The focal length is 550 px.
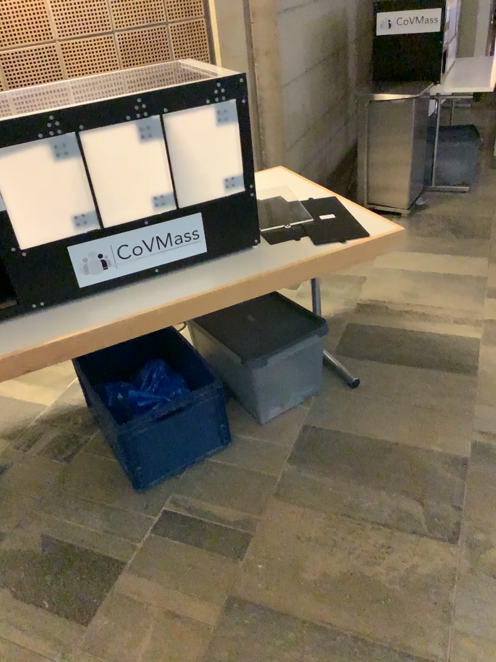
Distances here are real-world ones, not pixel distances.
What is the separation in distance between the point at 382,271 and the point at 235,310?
1247 mm

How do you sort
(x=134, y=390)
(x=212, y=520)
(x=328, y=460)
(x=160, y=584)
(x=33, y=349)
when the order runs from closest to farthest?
1. (x=33, y=349)
2. (x=160, y=584)
3. (x=212, y=520)
4. (x=328, y=460)
5. (x=134, y=390)

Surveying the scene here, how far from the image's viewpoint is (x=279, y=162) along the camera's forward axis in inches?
134

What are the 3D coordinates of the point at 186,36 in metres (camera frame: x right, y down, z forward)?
(-0.28, -1.34, 2.56)

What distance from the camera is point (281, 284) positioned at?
171cm

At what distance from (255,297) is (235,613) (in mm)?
1123

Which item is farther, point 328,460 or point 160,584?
point 328,460

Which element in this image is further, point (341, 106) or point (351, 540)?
point (341, 106)

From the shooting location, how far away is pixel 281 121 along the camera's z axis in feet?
11.3

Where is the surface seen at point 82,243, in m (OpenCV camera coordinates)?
(-0.46, -0.23, 1.54)

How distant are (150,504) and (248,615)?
0.53m

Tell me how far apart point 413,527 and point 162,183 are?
1.28m

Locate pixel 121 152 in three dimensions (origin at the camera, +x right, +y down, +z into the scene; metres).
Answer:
(-0.34, -0.46, 1.48)

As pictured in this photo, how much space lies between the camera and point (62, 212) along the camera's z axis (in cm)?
147

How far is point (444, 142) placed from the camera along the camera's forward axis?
13.2ft

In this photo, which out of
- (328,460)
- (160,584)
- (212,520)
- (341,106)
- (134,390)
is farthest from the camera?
(341,106)

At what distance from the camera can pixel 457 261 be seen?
3090 mm

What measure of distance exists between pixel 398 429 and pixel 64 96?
159 centimetres

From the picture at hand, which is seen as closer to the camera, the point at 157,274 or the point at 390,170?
the point at 157,274

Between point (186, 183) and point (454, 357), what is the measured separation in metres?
1.43

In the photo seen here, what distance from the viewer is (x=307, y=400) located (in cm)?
224

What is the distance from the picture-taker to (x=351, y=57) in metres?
4.71

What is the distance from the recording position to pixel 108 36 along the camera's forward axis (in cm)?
238
